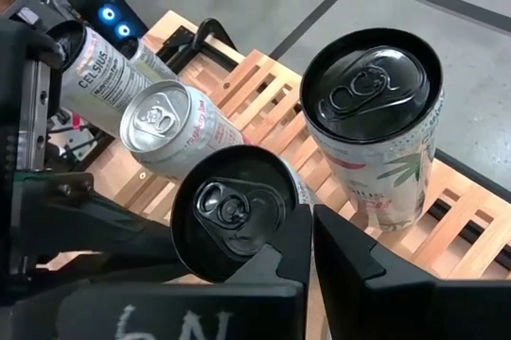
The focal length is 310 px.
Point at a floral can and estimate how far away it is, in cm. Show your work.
Location: (378, 123)
Opposite edges: (305, 116), (434, 137)
Size in pixels = sqrt((434 - 305)^2 + (137 - 116)^2) = 131 px
Actual size ≈ 5.2 cm
Distance from the camera = focal length * actual size / size in pixels = 310 * 5.2 / 131 = 12.3 cm
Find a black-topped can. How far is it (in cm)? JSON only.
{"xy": [234, 216], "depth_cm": 12.0}
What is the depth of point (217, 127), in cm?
20.8
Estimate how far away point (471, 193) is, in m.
0.233
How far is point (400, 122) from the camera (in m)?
0.112
